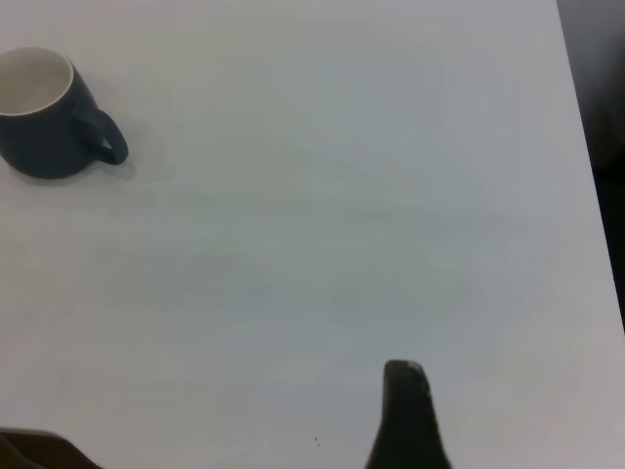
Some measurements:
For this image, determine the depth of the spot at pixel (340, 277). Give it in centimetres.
51.5
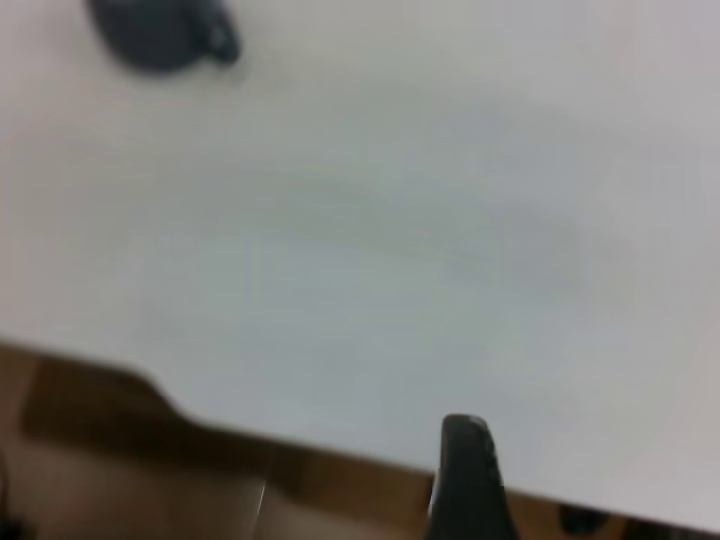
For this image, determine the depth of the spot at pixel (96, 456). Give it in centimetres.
122.6
